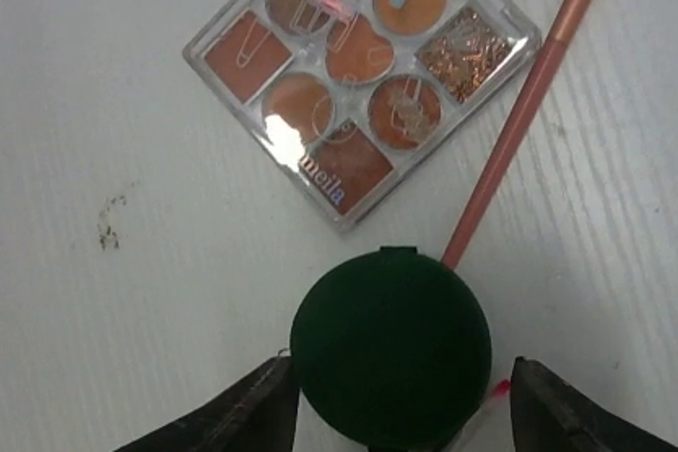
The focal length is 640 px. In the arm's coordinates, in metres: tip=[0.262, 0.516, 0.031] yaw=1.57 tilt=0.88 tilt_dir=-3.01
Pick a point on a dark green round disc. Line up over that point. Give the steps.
Dark green round disc: pixel (391, 332)
Where the gripper would land: (406, 367)
Gap right in the picture ≈ -0.004 m
Gap up in the picture ≈ 0.009 m
Picture right, in the arm's axes = (cos(yaw), sin(yaw)) = (cos(1.57), sin(1.57)) = (0.001, 1.000)
Picture up, in the arm's axes = (-sin(yaw), cos(yaw)) = (-1.000, 0.001)
Move = gap right × picture right + gap up × picture up = -0.004 × (0.001, 1.000) + 0.009 × (-1.000, 0.001) = (-0.009, -0.004) m
Goal = tip + move = (0.262, 0.516) + (-0.009, -0.004) = (0.253, 0.512) m
Distance to move = √((-0.009)² + (-0.004)²) = 0.010 m
Lined up to begin with (within 0.02 m)? 0.010 < 0.02, so yes
